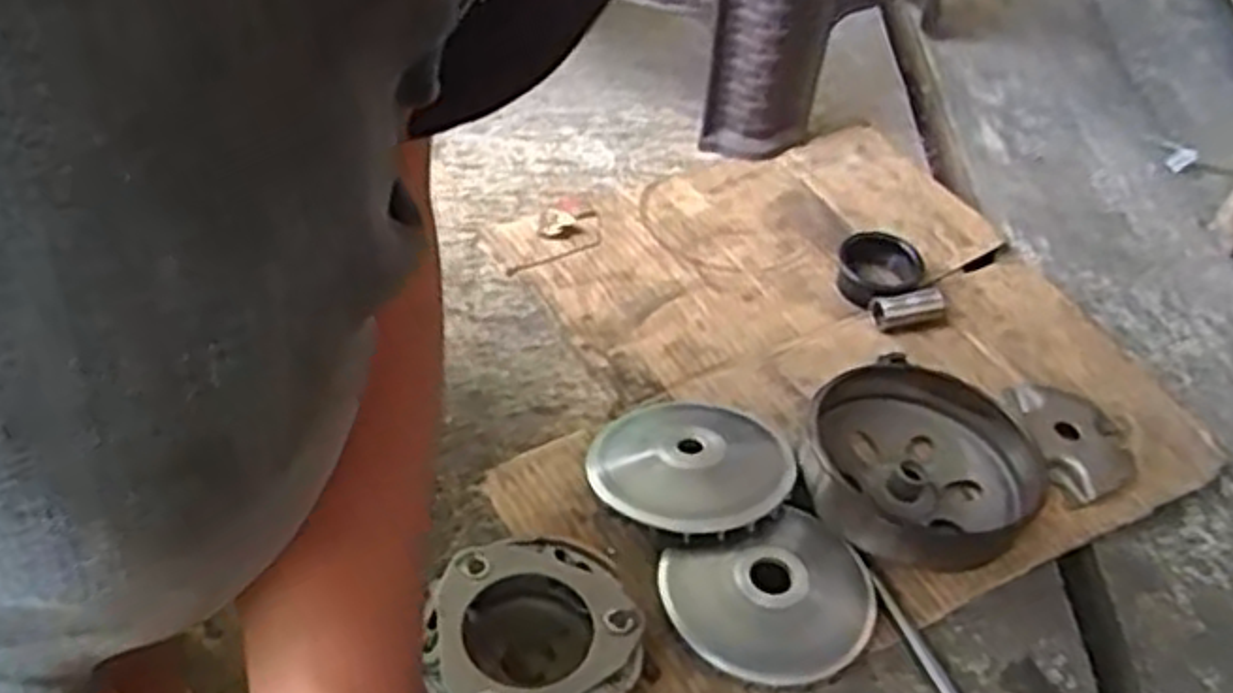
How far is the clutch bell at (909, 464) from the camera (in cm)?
61.0
